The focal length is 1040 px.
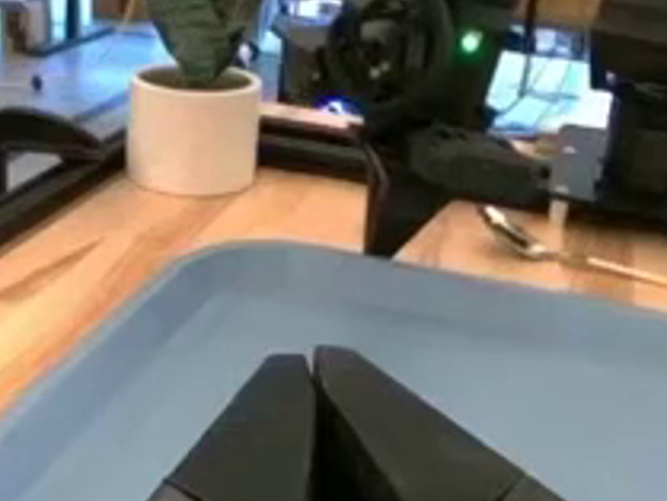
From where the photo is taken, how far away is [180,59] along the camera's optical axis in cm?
70.1

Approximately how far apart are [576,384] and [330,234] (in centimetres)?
20.5

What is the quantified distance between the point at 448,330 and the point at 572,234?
0.645ft

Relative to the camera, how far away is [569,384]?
1.707ft

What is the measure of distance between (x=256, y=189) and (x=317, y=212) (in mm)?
55

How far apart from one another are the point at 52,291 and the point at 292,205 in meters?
0.214

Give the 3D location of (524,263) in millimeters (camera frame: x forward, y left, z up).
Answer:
(668, -117, -8)

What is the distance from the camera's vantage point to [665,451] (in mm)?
475

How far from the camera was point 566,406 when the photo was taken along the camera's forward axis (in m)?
0.500

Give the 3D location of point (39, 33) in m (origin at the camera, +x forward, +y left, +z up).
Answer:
(3.806, 1.118, 0.824)

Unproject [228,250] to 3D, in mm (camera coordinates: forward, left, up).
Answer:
(565, 59, 0)

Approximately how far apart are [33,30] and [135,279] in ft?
11.428

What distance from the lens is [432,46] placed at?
50.9 cm

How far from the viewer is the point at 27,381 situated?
0.460m

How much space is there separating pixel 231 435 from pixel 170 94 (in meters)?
0.625

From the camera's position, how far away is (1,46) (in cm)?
397.6

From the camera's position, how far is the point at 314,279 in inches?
22.41

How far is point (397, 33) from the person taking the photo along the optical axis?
505 millimetres
